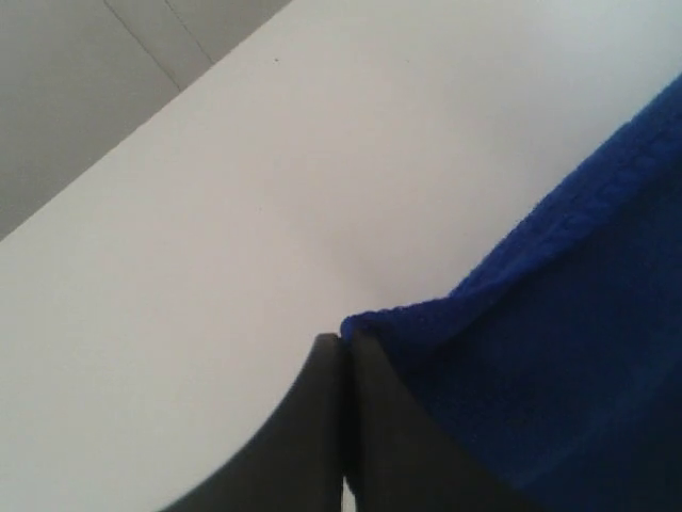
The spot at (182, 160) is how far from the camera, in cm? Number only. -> 34.3
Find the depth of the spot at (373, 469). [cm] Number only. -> 6.8
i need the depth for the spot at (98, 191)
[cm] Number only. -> 35.8
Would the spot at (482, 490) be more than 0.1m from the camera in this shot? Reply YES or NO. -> NO
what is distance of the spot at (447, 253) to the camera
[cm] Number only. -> 24.9
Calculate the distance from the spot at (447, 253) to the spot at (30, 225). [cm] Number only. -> 29.0
